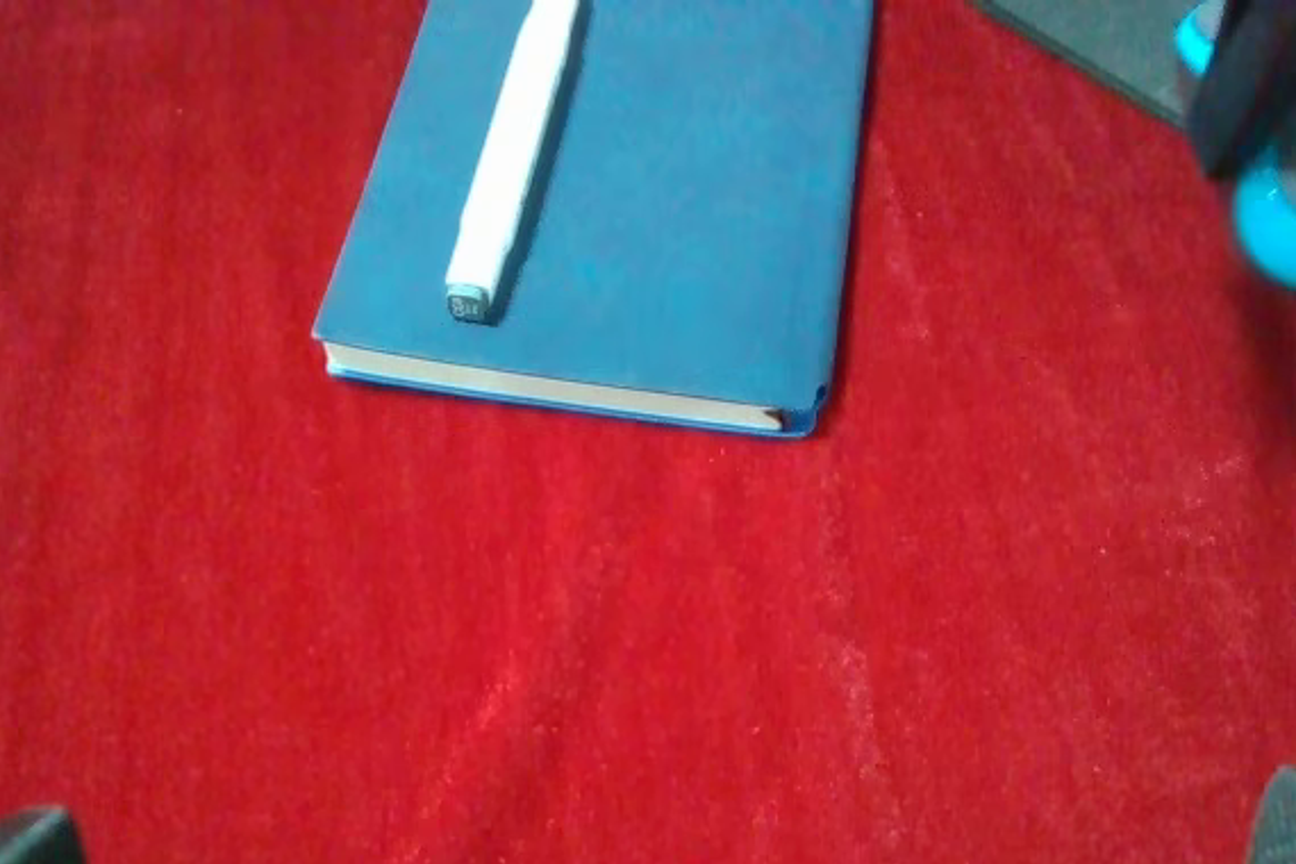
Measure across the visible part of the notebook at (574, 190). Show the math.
Actual span ≈ 15.7 cm
Edges: (371, 168), (848, 221)
Apparent span = sqrt((848 - 371)^2 + (221 - 168)^2) = 480 px
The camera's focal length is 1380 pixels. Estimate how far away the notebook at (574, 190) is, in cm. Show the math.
Depth = focal length * actual span / apparent span = 1380 * 15.7 / 480 = 45.1 cm
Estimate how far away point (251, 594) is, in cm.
39.6
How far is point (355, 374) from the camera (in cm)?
43.0
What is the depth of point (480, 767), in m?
0.368
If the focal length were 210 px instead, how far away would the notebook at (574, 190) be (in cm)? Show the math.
Depth = focal length * actual span / apparent span = 210 * 15.7 / 480 = 6.9 cm
